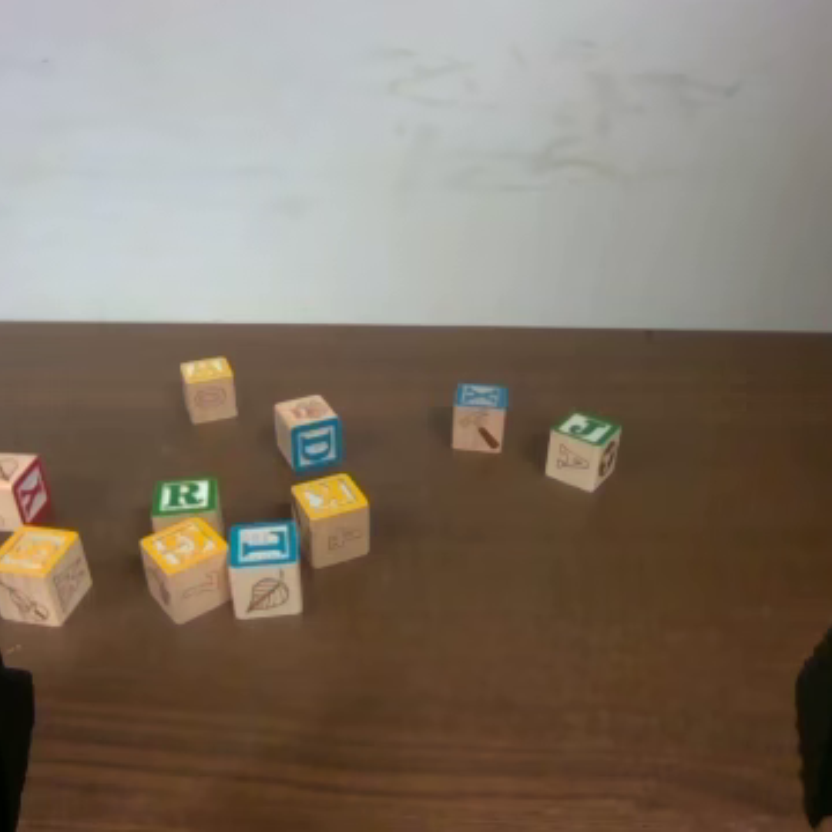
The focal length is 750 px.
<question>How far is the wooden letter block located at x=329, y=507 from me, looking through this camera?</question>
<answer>0.364 meters or so.</answer>
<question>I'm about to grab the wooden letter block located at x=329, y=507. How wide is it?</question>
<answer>I'd estimate 0.034 meters.</answer>
